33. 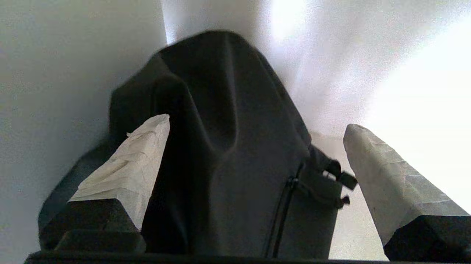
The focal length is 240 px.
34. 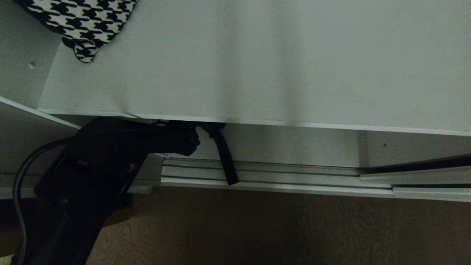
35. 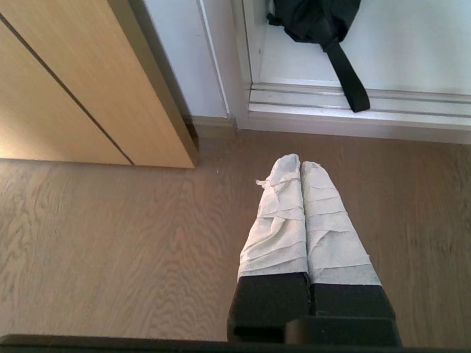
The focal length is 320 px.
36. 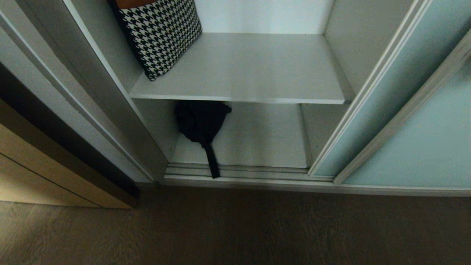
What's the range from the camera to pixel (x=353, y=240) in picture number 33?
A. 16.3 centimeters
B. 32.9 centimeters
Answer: B. 32.9 centimeters
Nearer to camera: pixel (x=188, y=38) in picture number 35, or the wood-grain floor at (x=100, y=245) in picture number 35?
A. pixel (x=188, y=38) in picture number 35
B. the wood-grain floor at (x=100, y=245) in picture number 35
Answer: A. pixel (x=188, y=38) in picture number 35
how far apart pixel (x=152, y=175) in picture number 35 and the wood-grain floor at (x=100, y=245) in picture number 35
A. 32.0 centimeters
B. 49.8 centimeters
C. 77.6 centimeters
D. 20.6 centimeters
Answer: D. 20.6 centimeters
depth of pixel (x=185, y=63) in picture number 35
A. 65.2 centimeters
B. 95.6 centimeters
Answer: A. 65.2 centimeters
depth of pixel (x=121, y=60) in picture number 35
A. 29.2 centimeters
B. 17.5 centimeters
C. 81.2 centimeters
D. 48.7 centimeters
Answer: D. 48.7 centimeters
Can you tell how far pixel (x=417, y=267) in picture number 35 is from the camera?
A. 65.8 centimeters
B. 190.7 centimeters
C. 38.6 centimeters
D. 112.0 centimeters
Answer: A. 65.8 centimeters
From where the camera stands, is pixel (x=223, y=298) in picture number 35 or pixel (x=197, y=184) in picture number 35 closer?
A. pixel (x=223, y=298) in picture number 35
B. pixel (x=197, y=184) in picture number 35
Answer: A. pixel (x=223, y=298) in picture number 35
